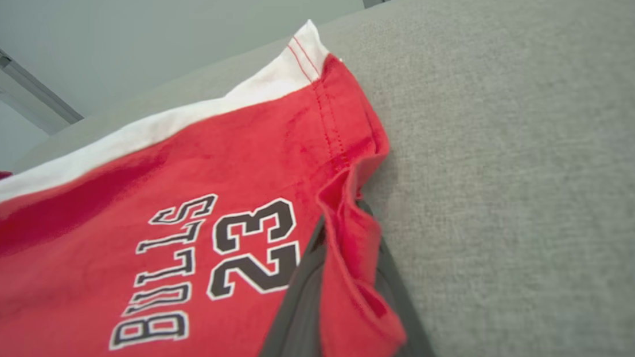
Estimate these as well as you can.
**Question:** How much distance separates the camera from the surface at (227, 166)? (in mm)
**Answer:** Its depth is about 130 millimeters.

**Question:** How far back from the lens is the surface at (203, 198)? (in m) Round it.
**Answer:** Close to 0.12 meters.

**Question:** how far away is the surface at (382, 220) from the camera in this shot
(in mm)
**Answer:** About 99 millimeters from the camera.

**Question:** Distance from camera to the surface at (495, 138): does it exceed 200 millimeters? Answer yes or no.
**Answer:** No.

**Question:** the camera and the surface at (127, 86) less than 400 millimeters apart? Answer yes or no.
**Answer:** No.

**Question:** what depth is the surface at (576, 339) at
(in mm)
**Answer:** It's roughly 59 millimeters from the lens.

